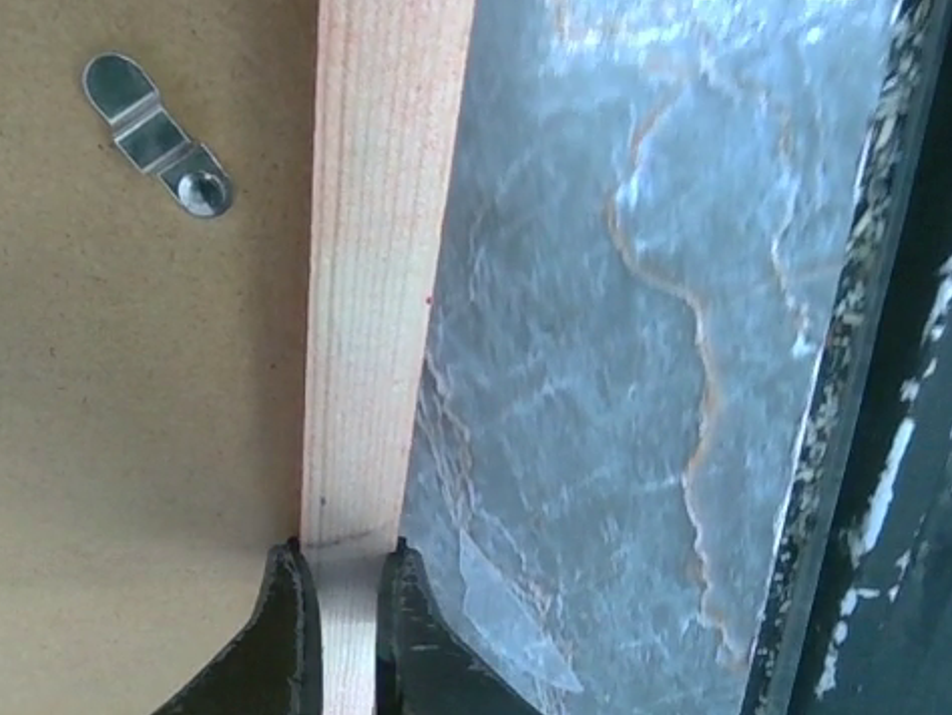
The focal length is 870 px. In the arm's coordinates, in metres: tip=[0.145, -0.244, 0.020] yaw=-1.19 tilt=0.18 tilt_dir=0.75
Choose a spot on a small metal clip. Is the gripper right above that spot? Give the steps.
Small metal clip: at (149, 137)
Going straight down, the gripper lands at: (359, 527)
Offset right in the image ~ -0.027 m
Offset up in the image ~ 0.069 m
Image right, in the arm's axes = (cos(yaw), sin(yaw)) = (cos(-1.19), sin(-1.19)) = (0.372, -0.928)
Image up, in the arm's axes = (-sin(yaw), cos(yaw)) = (0.928, 0.372)
Move = offset right * image right + offset up * image up = -0.027 * (0.372, -0.928) + 0.069 * (0.928, 0.372) = (0.054, 0.051) m
New position = tip + move = (0.145, -0.244) + (0.054, 0.051) = (0.199, -0.193) m
Distance to move = sqrt(0.054**2 + 0.051**2) = 0.074 m
Lined up (within 0.02 m)? 0.074 >= 0.02, so no
